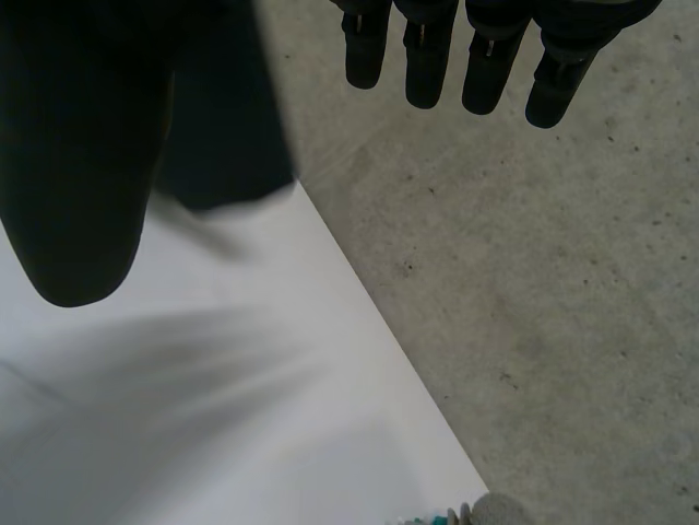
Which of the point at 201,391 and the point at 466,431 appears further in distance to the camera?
the point at 466,431

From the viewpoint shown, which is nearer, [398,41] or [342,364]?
[342,364]

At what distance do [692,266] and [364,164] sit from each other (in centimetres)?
45.2

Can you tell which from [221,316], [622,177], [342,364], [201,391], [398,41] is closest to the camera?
[201,391]

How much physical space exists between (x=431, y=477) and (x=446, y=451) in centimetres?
9.0

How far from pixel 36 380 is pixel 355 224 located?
0.526 m

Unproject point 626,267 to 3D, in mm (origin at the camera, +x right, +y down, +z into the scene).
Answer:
(356, 11, 541)

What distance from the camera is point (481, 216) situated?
0.610 m

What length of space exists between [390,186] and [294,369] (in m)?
0.376

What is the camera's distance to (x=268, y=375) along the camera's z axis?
0.335 meters

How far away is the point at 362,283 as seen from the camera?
2.212 feet

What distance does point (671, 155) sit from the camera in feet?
1.724

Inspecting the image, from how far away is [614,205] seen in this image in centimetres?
54.8

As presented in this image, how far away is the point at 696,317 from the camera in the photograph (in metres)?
0.512

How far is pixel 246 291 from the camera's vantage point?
380mm

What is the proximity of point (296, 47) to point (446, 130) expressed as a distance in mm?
306

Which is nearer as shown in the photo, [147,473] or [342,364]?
[147,473]

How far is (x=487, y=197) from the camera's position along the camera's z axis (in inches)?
23.93

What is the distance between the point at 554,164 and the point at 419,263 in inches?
8.89

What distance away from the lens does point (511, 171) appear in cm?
59.6

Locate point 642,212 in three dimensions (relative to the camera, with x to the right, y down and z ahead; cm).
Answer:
(37.3, -5.8, 53.5)

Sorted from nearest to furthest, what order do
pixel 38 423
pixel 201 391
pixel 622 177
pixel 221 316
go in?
1. pixel 38 423
2. pixel 201 391
3. pixel 221 316
4. pixel 622 177

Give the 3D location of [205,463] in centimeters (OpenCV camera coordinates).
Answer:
(-7.9, 11.5, 24.1)
